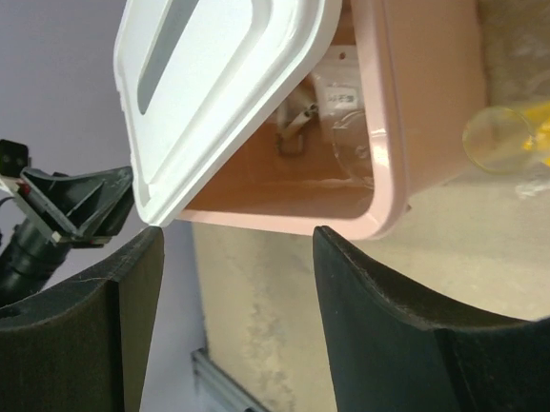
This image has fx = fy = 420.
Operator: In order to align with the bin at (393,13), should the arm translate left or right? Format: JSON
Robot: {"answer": "right"}
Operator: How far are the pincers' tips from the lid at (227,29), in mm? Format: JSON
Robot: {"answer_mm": 130}
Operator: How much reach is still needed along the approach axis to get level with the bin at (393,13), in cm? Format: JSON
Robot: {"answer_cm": 10.4}
